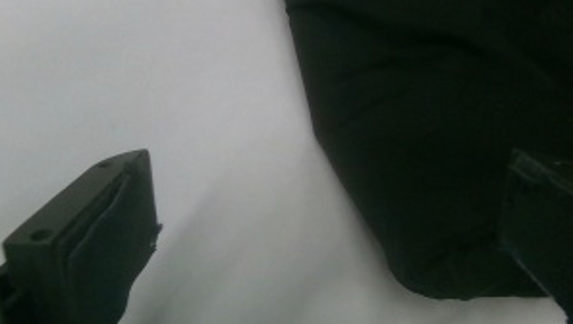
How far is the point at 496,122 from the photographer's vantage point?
0.582 feet

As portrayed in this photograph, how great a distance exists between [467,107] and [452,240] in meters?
0.07

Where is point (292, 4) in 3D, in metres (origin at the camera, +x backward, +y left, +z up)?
(-0.178, -0.002, 0.068)

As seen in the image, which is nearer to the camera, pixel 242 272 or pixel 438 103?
pixel 242 272

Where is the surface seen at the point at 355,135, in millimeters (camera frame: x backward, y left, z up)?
(-156, -26, 10)

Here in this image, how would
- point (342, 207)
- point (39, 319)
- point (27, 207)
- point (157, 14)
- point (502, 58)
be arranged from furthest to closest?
point (502, 58) → point (157, 14) → point (342, 207) → point (27, 207) → point (39, 319)

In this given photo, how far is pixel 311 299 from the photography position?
0.427 ft

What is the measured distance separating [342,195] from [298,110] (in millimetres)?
37

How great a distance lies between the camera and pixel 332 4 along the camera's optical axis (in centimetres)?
18.0

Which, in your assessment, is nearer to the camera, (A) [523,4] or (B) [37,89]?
(B) [37,89]

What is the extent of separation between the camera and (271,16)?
0.583 ft

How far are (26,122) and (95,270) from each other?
88 millimetres

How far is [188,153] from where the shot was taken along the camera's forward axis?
0.14m

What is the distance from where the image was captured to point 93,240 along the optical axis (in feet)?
0.23

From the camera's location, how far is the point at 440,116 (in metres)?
0.17

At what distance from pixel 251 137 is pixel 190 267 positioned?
1.94 inches

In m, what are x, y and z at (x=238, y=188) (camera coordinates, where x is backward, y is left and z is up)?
(-0.141, 0.016, -0.009)

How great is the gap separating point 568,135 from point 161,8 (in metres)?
0.18

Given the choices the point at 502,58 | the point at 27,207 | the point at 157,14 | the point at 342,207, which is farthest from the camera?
the point at 502,58

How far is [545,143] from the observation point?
0.18m

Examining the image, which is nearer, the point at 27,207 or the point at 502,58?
the point at 27,207

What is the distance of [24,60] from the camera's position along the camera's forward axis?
0.473ft

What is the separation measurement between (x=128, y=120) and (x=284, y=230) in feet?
0.21
